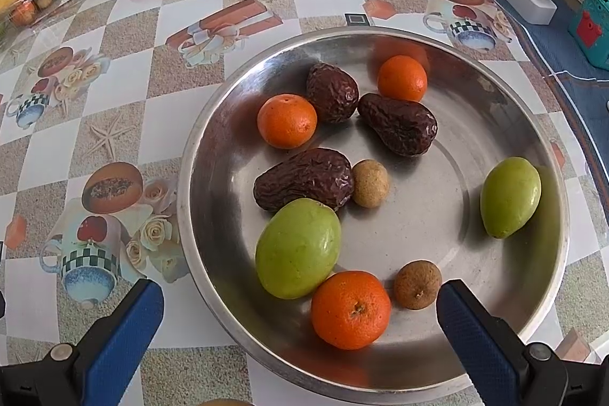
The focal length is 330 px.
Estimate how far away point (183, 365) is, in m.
0.159
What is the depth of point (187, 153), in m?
0.176
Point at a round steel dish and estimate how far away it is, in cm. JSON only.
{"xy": [502, 100], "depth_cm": 19.3}
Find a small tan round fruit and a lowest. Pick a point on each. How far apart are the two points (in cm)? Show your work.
Small tan round fruit: at (370, 183), depth ≈ 17.9 cm
Lowest: at (303, 179), depth ≈ 17.0 cm
Offset in the image plane ≈ 3.8 cm
Depth offset = 17.9 − 17.0 = 0.9 cm
Straight-line distance = √(offset in the image plane² + depth offset²) = √(3.8² + 0.9²) = 3.9 cm
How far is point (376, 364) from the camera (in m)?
0.145
